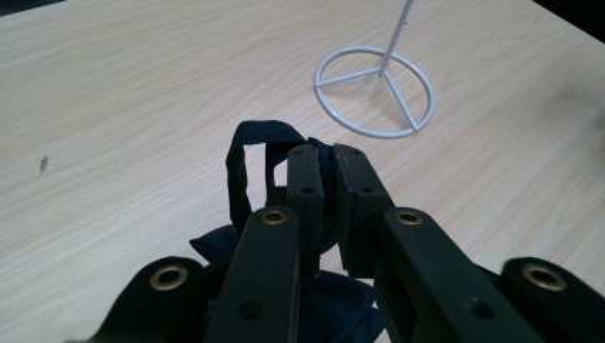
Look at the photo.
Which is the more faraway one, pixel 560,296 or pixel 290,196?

pixel 290,196

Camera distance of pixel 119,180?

10.3 inches

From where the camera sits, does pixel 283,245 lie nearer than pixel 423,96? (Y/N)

Y

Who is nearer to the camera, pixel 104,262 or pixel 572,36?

pixel 104,262

